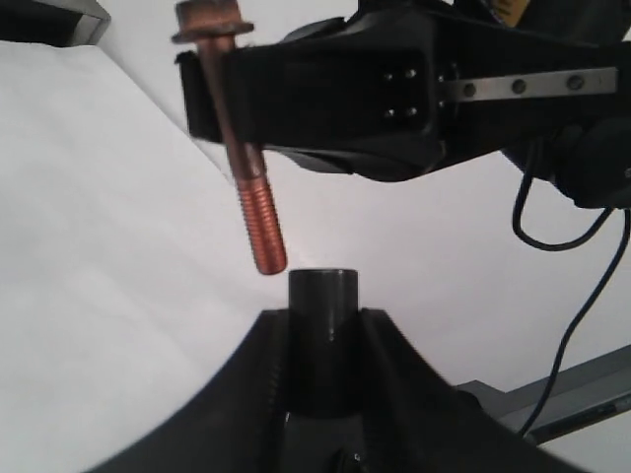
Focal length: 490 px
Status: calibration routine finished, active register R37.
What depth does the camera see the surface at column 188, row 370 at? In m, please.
0.480

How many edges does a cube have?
A cube has twelve edges.

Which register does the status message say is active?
The active register is R37.

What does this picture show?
It shows a black gripper with a copper-coloured bolt at its tip, above a dark upright cylindrical shape against a pale background.

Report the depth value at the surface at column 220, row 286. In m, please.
0.610

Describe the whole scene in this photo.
A black robotic gripper reaches in from the upper right, with a copper-coloured, flanged bolt at its tip pointing downward. Near the bottom centre is a dark upright cylindrical shape, with a blurry dark form around it. The background is a plain pale surface, with black cables hanging on the right.

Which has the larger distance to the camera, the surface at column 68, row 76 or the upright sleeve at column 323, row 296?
surface at column 68, row 76

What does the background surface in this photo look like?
It is a plain, pale grey or white surface.

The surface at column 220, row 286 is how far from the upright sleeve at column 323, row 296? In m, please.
0.519

